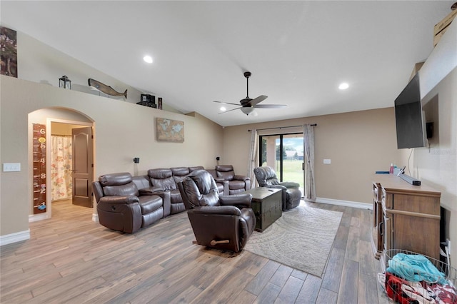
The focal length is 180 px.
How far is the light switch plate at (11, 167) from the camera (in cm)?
291.6
